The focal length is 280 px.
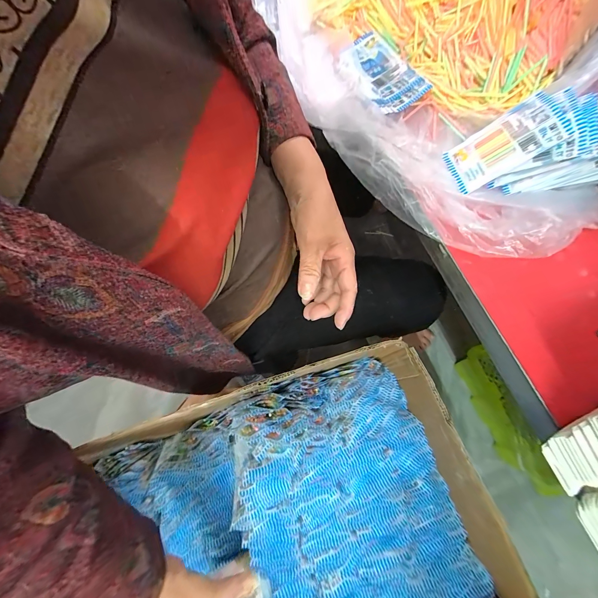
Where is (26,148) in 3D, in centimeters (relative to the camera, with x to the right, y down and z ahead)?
(-11.4, -6.3, 11.7)

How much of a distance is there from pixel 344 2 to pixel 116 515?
72.9cm

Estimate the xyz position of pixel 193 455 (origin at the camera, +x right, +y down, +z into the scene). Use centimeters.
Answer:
(-17.9, 26.6, 47.6)

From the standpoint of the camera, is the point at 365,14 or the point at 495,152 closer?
the point at 495,152

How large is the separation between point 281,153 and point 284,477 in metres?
0.418

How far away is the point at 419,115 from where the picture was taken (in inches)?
14.20

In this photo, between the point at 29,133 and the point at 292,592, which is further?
the point at 292,592

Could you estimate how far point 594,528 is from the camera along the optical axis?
208mm

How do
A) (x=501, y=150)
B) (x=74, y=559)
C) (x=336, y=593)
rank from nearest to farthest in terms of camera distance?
(x=74, y=559), (x=501, y=150), (x=336, y=593)

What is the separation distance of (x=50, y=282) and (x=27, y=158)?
55mm

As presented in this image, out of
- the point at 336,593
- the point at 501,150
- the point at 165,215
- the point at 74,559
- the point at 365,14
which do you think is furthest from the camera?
the point at 365,14

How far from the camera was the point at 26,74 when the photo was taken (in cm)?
11.0

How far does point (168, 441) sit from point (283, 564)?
30.4cm

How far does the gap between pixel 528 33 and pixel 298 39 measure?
11.91 inches

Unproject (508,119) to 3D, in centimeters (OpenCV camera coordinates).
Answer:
(23.3, -19.9, 31.0)

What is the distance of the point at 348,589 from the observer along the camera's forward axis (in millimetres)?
357

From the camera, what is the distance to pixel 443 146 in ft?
1.146

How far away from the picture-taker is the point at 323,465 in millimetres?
396

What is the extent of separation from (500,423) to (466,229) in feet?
2.271

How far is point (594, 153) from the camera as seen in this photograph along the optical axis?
27.0cm

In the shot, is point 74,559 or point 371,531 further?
point 371,531

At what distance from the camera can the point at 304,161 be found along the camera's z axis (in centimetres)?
29.5

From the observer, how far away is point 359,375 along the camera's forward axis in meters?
0.447
